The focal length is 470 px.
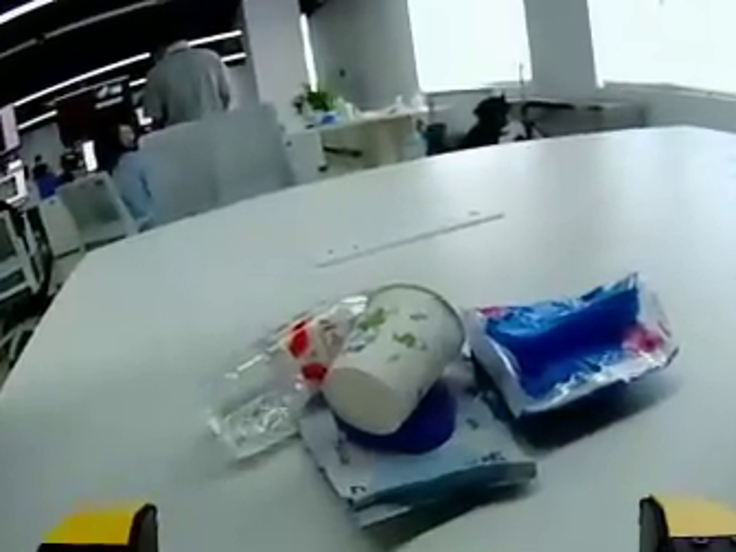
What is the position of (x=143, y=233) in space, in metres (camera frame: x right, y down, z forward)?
(-0.537, -0.109, 1.016)

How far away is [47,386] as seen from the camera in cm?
42.0

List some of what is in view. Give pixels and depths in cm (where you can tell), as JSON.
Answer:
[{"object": "flat blue packet", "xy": [415, 465], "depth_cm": 24.9}, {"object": "paper cup", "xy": [388, 360], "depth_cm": 25.5}, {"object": "clear crinkly wrapper", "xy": [263, 395]}, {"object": "blue plastic-wrapped pack", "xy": [572, 342], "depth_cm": 28.3}]

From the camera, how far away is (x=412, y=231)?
2.182 ft

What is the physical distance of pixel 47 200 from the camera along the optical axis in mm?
4214

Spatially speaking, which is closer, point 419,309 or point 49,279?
point 419,309

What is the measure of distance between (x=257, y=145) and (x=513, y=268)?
1.072 metres

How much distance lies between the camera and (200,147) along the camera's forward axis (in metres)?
1.292

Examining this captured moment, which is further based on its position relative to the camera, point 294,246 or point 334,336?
point 294,246

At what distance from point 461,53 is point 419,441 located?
414.9cm

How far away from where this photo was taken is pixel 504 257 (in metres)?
0.530

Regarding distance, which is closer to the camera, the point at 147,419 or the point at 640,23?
the point at 147,419

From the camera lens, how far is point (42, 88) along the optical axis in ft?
14.246

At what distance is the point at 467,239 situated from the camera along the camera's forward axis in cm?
60.3

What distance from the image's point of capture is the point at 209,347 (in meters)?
0.443

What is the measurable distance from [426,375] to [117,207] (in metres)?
2.416

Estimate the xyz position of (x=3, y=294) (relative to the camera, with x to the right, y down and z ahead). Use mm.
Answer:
(-2191, 61, 2146)

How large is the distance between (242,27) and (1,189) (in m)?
3.737
